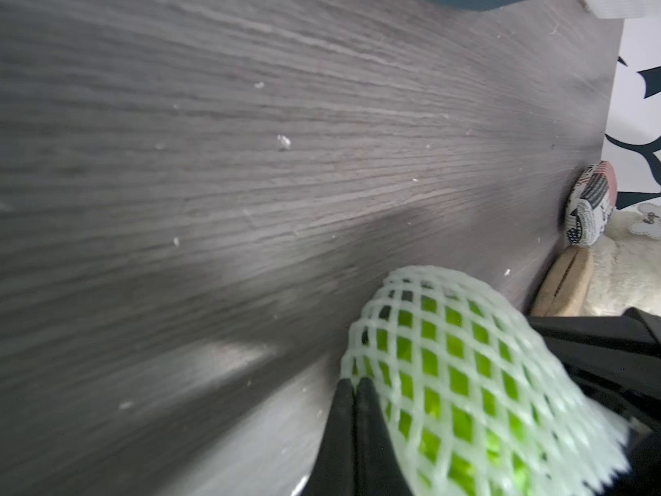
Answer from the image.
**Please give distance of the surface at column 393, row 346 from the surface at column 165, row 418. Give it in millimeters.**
67 millimetres

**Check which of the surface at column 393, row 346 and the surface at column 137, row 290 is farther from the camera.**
the surface at column 393, row 346

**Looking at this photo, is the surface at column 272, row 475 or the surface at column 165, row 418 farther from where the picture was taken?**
the surface at column 272, row 475

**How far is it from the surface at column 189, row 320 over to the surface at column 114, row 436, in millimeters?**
29 millimetres

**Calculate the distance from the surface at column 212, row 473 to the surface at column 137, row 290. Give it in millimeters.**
60 millimetres

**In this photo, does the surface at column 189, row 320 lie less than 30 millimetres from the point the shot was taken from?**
nope

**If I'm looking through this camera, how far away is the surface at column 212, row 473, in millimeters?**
90 millimetres

